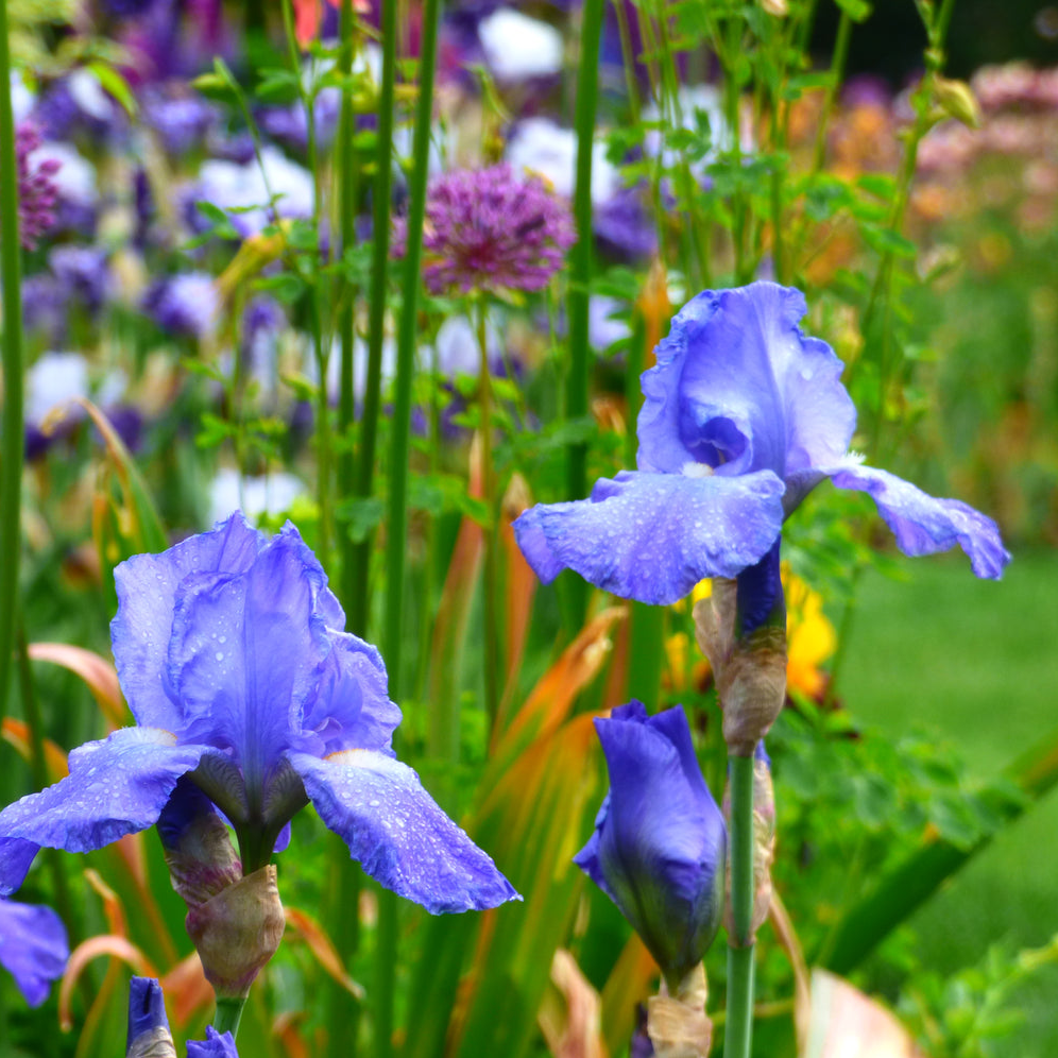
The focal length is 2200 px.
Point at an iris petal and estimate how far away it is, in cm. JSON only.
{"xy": [657, 532], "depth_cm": 55.0}
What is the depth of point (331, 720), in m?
0.551
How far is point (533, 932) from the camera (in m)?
0.885
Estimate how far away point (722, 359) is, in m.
0.590
